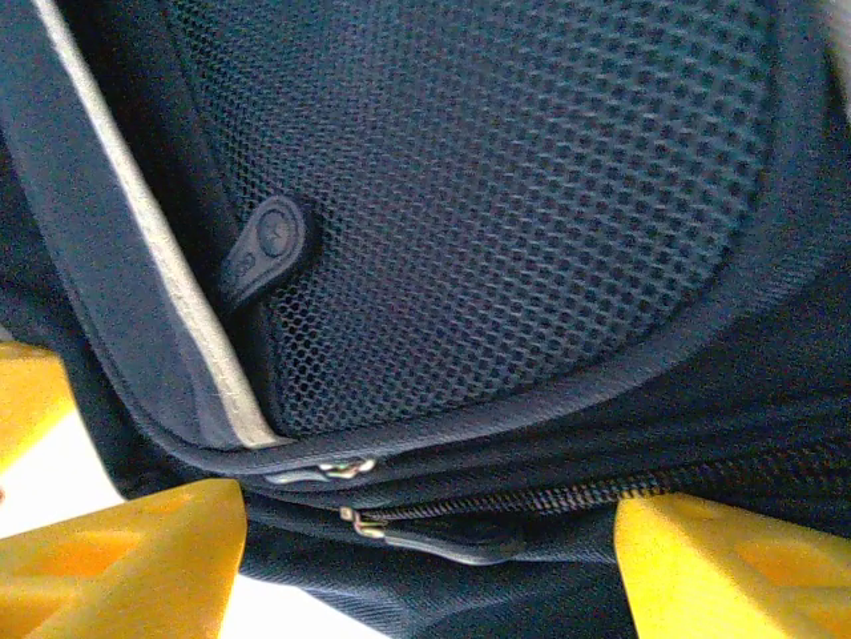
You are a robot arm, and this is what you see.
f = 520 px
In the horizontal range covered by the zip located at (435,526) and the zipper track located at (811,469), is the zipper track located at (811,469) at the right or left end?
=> right
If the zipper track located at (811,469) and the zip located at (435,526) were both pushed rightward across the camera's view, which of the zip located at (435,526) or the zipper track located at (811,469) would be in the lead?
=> the zipper track
